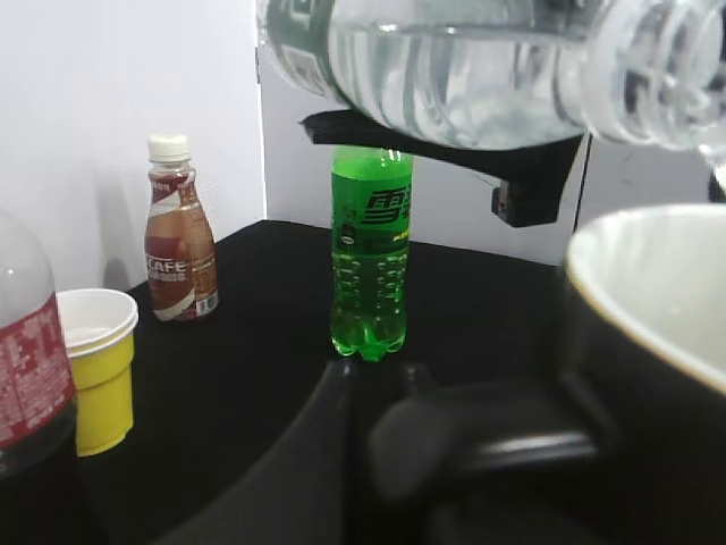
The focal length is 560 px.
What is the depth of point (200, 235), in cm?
49.7
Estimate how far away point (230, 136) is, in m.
0.692
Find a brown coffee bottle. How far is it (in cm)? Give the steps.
Pixel: (179, 239)
Opposite edges: (172, 136), (184, 320)
Span in pixels = sqrt((184 - 172)^2 + (320 - 136)^2) = 184 px
Real span ≈ 16.0 cm
Depth = focal length * real span / span in pixels = 560 * 16.0 / 184 = 48.7 cm
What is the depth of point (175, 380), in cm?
42.3
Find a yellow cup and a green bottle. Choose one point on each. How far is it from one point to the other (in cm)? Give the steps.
Yellow cup: pixel (100, 363), depth ≈ 32.5 cm
Green bottle: pixel (371, 251), depth ≈ 41.9 cm
Offset in the image plane ≈ 17.1 cm
Depth offset = 41.9 - 32.5 = 9.4 cm
Total distance = sqrt(offset in the image plane^2 + depth offset^2) = sqrt(17.1^2 + 9.4^2) = 19.5 cm
